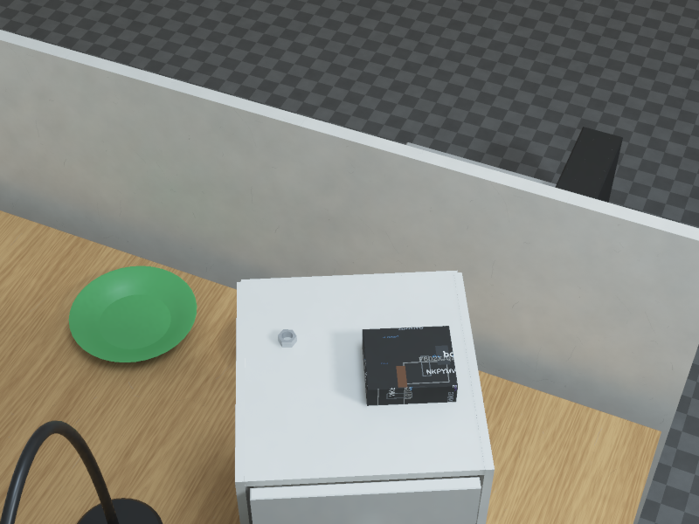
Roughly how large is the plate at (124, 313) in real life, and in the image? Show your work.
Real size ≈ 17.9 cm
Opposite edges: (69, 313), (196, 313)
Size in pixels = 196 - 69 = 127 px
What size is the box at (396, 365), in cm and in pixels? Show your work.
Real size ≈ 8.4 cm
Opposite edges: (363, 367), (453, 363)
Size in pixels = √((453 - 363)² + (367 - 363)²) = 90 px
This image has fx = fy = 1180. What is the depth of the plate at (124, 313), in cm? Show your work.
Depth = focal length × real size / size in pixels = 1180 × 17.9 / 127 = 166.3 cm
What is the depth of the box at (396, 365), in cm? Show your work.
Depth = focal length × real size / size in pixels = 1180 × 8.4 / 90 = 110.1 cm
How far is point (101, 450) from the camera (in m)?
1.547
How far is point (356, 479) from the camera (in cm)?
105.1
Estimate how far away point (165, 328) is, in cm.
168.2
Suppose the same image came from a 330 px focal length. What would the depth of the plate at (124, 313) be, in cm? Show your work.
Depth = focal length × real size / size in pixels = 330 × 17.9 / 127 = 46.5 cm
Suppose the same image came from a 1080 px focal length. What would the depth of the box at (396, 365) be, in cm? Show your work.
Depth = focal length × real size / size in pixels = 1080 × 8.4 / 90 = 100.8 cm
